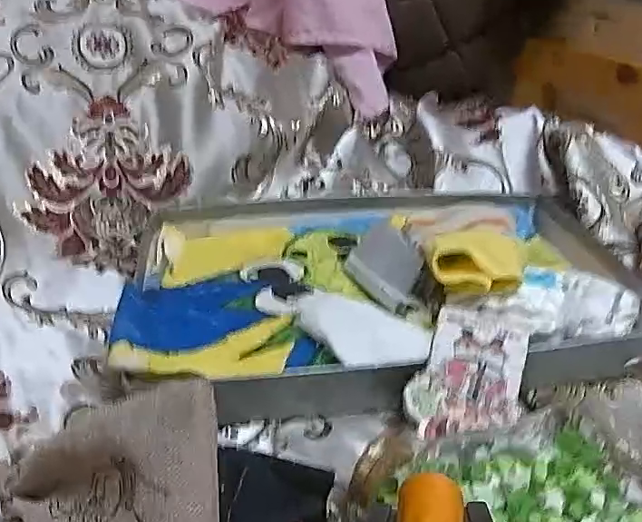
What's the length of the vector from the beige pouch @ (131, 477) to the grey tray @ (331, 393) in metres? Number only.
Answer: 0.170
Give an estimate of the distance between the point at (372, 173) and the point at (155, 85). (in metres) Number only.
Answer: 0.226
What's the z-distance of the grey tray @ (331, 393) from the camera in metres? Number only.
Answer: 0.364
